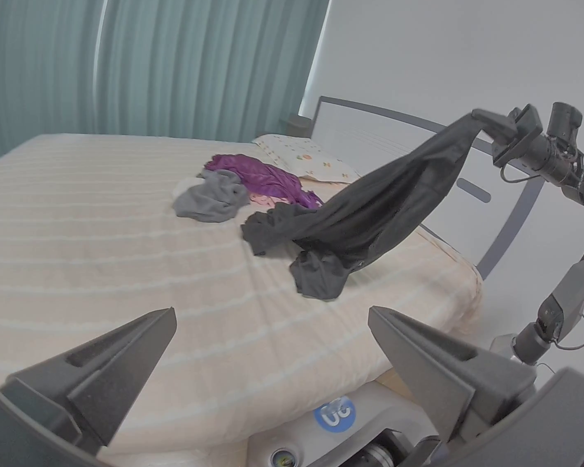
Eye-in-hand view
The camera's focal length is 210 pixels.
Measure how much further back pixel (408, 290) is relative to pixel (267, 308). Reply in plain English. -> 144 mm.
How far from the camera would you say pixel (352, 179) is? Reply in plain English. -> I'd estimate 1135 mm.
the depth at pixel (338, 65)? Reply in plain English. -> Roughly 1246 mm from the viewpoint.
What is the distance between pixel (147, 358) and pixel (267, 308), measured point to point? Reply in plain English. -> ~333 mm
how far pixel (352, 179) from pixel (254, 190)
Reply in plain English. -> Looks like 652 mm.
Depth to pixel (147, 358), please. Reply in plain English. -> 69 mm from the camera.
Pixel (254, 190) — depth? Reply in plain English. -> It's 696 mm away.
